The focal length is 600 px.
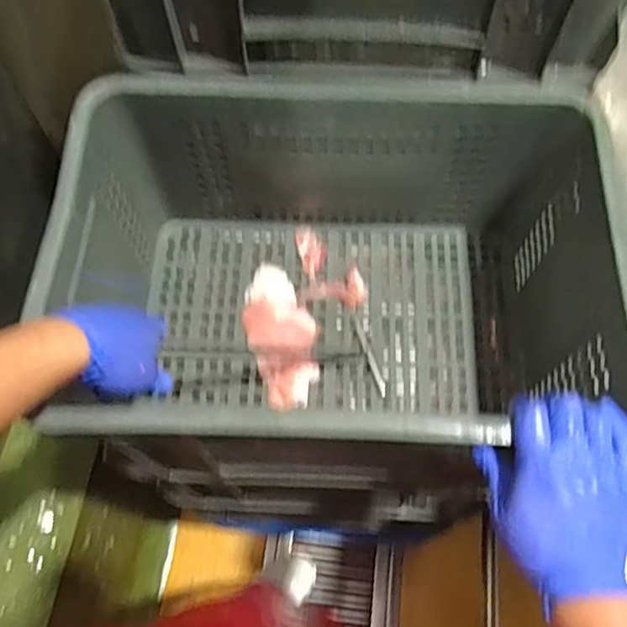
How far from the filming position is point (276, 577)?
1315 mm

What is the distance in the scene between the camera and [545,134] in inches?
24.03

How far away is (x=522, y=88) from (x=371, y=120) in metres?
0.151

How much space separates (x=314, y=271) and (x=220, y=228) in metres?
0.147

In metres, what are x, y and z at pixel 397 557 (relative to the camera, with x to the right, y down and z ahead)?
(0.185, 0.540, 1.316)

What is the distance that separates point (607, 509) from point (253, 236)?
21.25 inches

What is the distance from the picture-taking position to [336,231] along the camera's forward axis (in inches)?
31.84

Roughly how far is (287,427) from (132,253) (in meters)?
0.351

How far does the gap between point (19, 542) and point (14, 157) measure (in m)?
0.561

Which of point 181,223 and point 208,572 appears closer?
point 181,223

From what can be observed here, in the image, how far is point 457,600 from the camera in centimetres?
123.6

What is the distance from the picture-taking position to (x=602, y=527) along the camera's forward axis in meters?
0.418

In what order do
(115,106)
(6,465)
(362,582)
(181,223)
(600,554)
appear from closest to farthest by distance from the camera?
(600,554) → (115,106) → (181,223) → (6,465) → (362,582)

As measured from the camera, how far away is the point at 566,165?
62.3cm

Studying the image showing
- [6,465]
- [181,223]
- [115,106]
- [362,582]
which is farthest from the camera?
[362,582]

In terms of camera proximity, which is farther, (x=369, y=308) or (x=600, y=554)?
(x=369, y=308)

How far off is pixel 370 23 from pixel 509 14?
0.130 meters

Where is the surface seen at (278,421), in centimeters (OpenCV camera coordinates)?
(-2.7, 8.4, 46.4)

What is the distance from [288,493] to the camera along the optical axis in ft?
2.831

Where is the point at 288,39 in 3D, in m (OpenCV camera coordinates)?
(-0.025, -0.272, 0.591)

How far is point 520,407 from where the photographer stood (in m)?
0.451

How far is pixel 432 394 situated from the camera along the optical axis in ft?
2.365

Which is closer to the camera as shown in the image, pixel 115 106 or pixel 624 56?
pixel 115 106
